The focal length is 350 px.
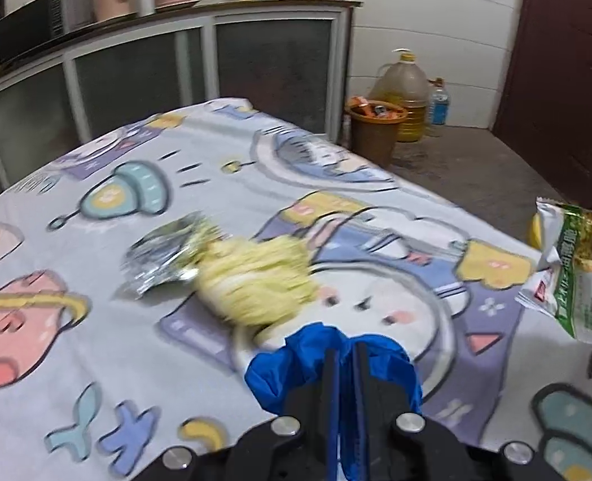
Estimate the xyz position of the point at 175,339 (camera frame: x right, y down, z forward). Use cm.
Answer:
(-9.6, 7.5, 25.3)

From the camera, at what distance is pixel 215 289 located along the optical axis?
0.255 metres

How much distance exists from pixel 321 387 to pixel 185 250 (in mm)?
217

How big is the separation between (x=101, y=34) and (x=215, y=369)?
51.91 inches

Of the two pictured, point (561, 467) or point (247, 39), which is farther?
point (247, 39)

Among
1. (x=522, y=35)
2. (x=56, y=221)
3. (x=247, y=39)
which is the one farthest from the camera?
(x=522, y=35)

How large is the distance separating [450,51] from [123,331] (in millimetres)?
2119

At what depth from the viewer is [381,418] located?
0.075 m

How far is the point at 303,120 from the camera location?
137.1 cm

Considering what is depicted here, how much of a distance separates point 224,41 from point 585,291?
4.244 feet

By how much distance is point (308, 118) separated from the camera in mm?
1365

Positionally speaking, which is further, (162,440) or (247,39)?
(247,39)

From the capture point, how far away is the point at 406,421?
2.77 inches

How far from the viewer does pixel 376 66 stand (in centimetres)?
173.1

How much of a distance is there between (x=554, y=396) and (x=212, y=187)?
0.414m

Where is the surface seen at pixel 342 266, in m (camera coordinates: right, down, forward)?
(0.042, 0.024, 0.311)

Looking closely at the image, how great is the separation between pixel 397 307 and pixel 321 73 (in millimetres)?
1189

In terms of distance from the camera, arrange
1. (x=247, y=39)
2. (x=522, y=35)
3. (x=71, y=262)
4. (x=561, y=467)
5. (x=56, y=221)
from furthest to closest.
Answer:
(x=522, y=35) → (x=247, y=39) → (x=56, y=221) → (x=71, y=262) → (x=561, y=467)

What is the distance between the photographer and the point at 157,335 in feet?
0.836

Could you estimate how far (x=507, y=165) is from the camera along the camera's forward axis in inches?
64.99

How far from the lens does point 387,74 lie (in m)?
1.684

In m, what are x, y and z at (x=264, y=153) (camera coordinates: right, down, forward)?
(-0.046, -0.121, 0.474)

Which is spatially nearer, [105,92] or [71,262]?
[71,262]
